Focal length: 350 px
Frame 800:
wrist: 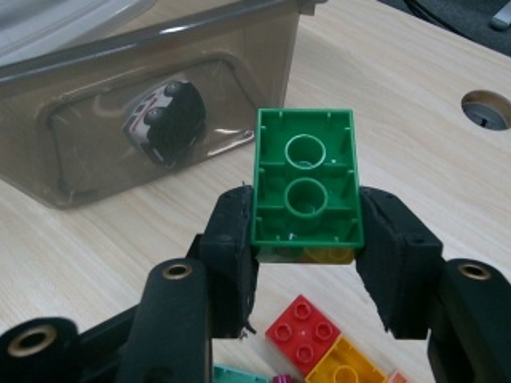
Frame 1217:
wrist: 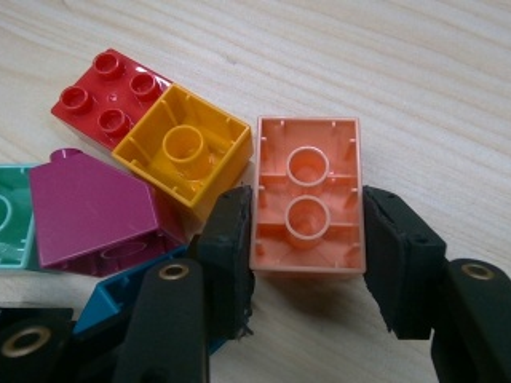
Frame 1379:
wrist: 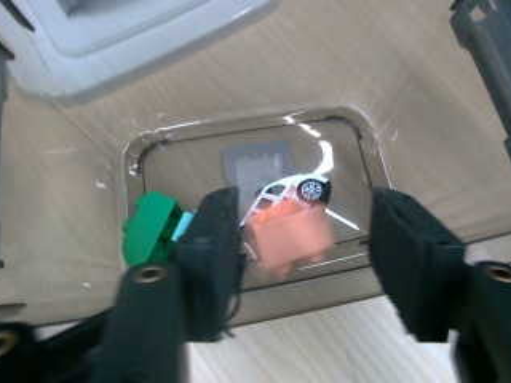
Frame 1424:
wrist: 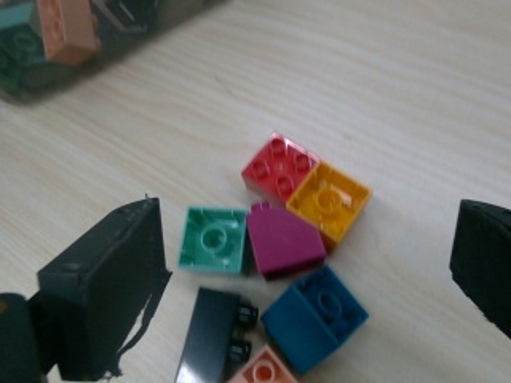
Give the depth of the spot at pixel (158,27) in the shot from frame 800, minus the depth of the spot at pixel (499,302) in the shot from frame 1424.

89 millimetres

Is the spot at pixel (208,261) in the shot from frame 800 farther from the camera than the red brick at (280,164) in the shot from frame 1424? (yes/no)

no

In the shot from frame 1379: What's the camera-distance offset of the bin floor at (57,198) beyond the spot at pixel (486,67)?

around 89 millimetres

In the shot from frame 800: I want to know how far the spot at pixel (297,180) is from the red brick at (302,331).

around 134 millimetres

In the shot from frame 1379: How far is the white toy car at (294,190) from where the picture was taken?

around 209 millimetres

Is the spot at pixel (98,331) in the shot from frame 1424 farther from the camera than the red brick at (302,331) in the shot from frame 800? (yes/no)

no

